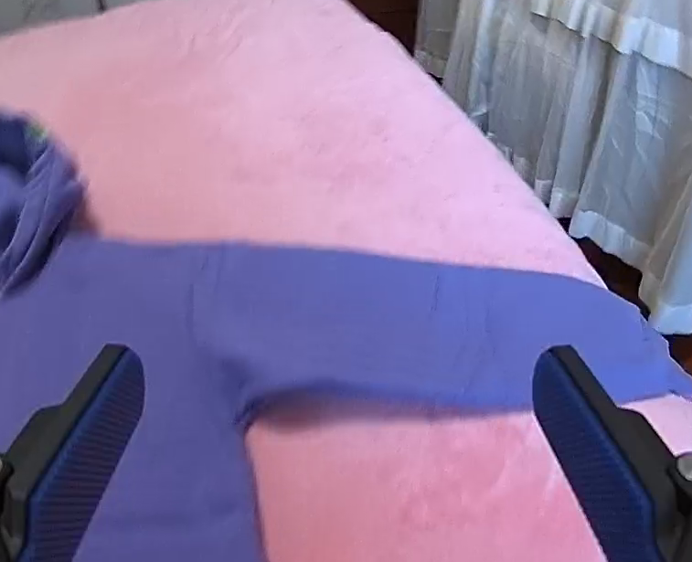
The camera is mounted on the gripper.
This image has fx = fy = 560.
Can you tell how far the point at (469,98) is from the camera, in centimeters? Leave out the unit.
138.2
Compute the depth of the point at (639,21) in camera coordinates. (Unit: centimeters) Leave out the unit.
83.6
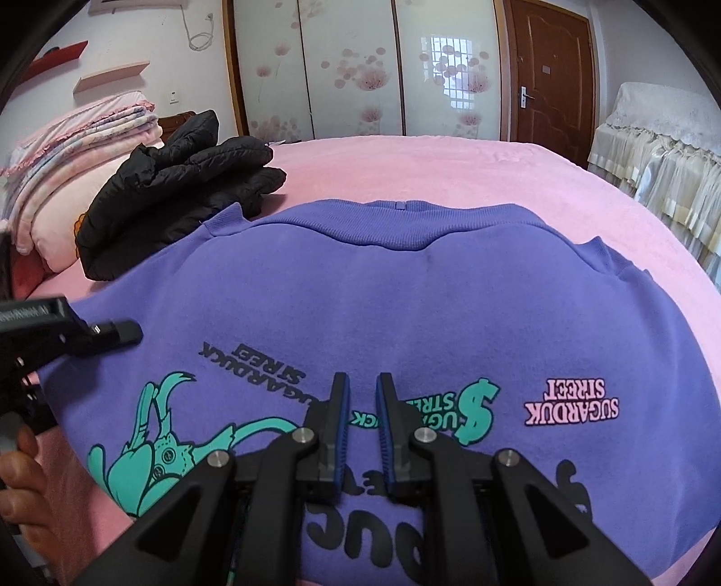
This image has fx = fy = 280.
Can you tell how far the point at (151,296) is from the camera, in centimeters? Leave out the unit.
17.7
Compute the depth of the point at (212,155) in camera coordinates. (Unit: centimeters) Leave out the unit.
26.9
